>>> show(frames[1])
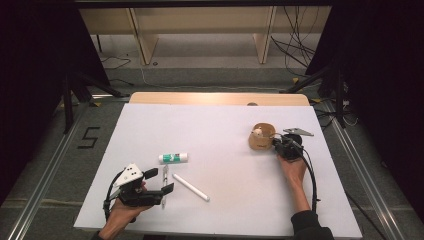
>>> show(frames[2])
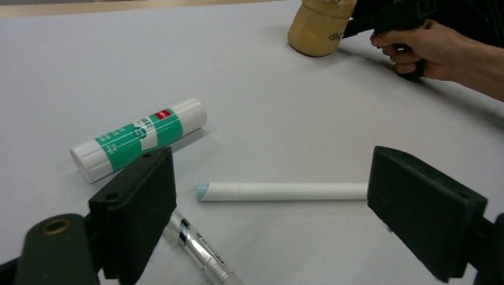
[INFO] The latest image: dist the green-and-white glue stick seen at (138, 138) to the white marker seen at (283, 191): 107 millimetres
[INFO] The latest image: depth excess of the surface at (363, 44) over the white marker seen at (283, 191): 292 millimetres
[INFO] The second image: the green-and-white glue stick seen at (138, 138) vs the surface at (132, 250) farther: The green-and-white glue stick seen at (138, 138)
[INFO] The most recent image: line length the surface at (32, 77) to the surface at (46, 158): 107 millimetres
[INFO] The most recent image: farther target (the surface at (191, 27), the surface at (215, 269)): The surface at (191, 27)
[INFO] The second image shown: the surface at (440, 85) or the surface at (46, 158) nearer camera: The surface at (46, 158)
